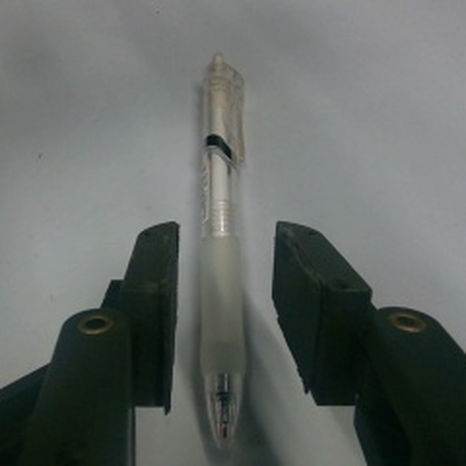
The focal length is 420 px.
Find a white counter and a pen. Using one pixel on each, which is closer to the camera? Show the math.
White counter: at (457, 117), depth ≈ 16.0 cm
Pen: at (220, 241), depth ≈ 12.5 cm
Compare the depths: 12.5 < 16.0
Closer to the camera: pen
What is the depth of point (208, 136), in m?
0.15
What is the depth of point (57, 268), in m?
0.13
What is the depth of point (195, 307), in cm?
12.2
